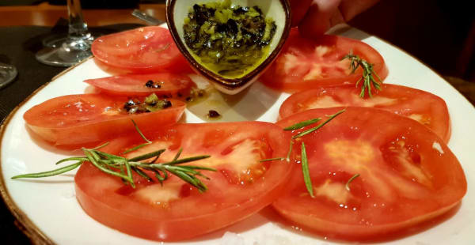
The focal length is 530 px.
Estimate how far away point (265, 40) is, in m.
0.306
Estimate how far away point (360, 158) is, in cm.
22.8
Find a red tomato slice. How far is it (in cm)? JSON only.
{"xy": [178, 196], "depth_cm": 21.1}
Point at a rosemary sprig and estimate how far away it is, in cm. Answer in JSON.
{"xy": [134, 165], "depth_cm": 21.2}
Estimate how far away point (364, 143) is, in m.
0.235
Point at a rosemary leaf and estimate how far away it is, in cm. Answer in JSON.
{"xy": [50, 171], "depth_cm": 22.5}
